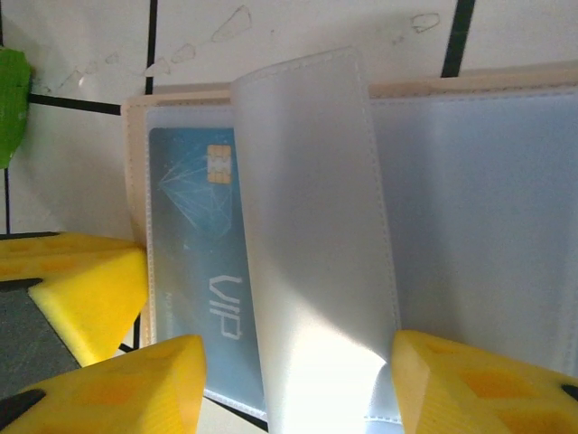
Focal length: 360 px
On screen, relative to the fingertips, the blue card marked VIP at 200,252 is higher.
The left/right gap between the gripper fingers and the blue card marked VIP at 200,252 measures 30 mm to the left.
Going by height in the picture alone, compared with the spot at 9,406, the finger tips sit higher.
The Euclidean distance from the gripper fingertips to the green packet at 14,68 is 163 mm.
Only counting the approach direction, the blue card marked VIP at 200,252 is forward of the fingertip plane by 29 mm.
